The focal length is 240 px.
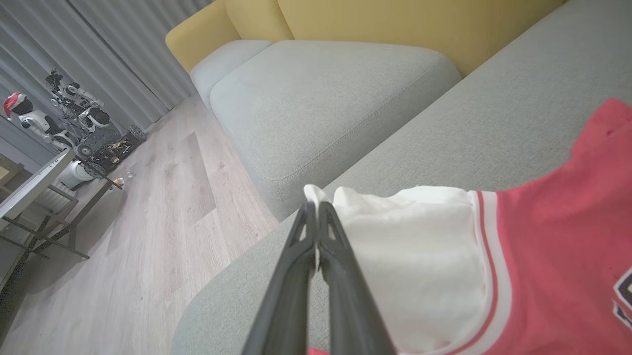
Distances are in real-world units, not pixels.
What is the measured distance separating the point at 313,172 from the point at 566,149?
383 mm

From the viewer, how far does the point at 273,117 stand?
2.157ft

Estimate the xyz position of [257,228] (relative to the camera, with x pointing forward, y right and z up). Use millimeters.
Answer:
(936, -225, -153)

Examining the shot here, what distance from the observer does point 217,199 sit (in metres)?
1.198

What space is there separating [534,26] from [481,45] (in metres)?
0.107

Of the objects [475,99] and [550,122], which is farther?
[475,99]

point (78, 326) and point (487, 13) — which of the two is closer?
point (487, 13)

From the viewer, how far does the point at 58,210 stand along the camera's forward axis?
2278 mm

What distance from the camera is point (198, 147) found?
70.02 inches

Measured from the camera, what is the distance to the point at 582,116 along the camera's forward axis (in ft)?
0.841

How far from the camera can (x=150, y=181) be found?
5.765 feet

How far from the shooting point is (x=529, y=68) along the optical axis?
1.151 feet

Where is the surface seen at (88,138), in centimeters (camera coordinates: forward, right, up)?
(234.8, -229.0, 50.6)

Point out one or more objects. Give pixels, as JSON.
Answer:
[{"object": "white sleeve", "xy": [404, 247]}]

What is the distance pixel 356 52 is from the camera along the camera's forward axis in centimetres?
73.1

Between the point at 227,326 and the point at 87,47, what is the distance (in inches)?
139.49

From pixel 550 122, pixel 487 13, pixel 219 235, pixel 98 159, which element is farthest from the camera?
pixel 98 159

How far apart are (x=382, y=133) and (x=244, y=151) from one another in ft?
1.217
